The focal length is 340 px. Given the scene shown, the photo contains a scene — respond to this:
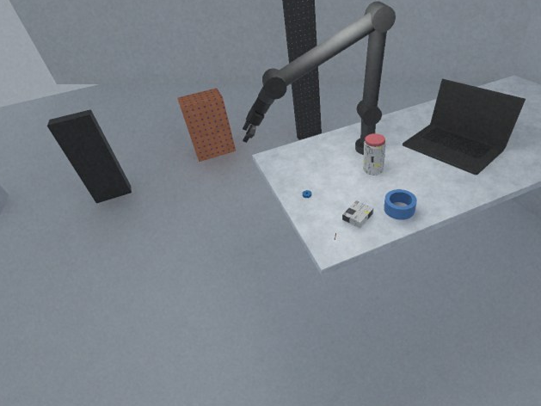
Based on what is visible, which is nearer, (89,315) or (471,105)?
(471,105)

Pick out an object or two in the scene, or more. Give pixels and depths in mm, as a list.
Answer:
- box [358, 214]: 1151 mm
- jar [374, 154]: 1271 mm
- laptop [468, 126]: 1414 mm

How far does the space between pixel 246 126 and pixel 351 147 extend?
0.481 m

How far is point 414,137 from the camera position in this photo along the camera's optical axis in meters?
1.483

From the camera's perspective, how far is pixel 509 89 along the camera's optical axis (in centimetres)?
171.8

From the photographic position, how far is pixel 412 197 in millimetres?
1146

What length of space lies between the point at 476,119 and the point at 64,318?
230.8cm

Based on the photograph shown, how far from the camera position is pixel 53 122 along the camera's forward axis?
7.603 feet

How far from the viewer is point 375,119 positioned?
53.00 inches

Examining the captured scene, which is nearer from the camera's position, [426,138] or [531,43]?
[426,138]

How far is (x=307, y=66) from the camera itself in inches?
45.94

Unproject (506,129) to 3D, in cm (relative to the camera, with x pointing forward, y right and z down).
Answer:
(129.9, 94.6, -29.5)

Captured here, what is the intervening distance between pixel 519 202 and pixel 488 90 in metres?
1.142

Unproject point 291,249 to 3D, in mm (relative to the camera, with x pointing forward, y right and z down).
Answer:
(2087, 131, 286)

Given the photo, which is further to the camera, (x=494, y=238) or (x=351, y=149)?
(x=494, y=238)

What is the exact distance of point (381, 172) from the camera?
1336 millimetres

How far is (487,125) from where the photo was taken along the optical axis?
1350 mm

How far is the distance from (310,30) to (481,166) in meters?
1.741
